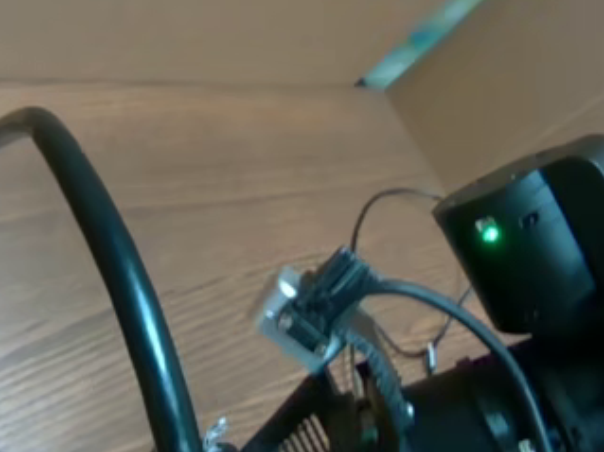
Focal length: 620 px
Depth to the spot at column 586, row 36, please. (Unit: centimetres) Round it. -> 87cm
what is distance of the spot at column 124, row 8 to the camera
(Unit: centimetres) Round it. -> 60cm
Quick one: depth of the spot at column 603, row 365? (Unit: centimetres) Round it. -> 25cm
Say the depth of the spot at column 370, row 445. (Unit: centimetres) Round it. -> 24cm
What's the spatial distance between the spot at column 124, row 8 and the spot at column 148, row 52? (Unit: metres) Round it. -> 0.08m
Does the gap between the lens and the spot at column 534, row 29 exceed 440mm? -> yes
